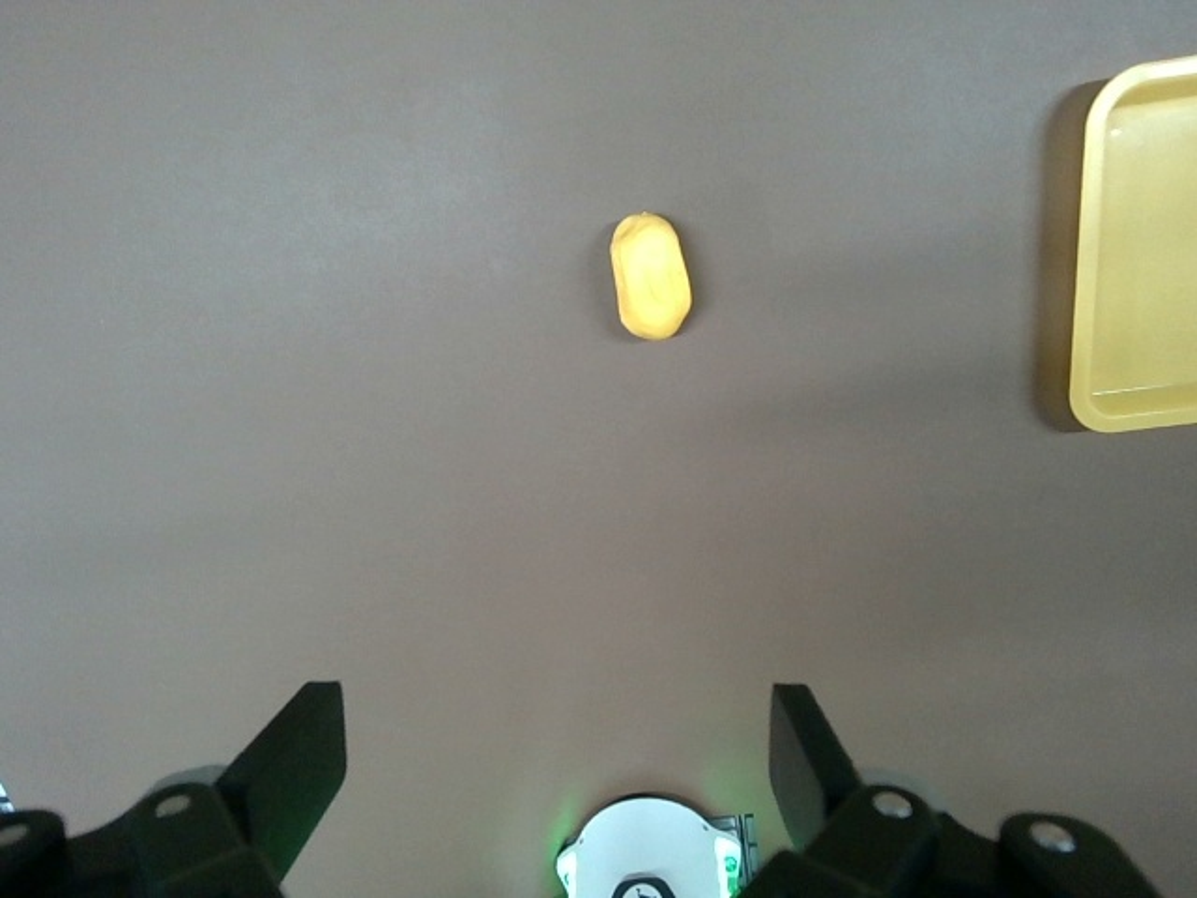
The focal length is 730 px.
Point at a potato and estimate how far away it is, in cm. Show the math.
Location: (646, 251)
Edge pixels: (642, 214), (660, 340)
Apparent size = √((660 - 642)² + (340 - 214)²) = 127 px
Actual size ≈ 8.9 cm
Distance = focal length × actual size / apparent size = 730 × 8.9 / 127 = 51.2 cm
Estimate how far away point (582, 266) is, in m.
0.564
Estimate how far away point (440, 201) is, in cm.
55.6
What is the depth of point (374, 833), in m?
0.713
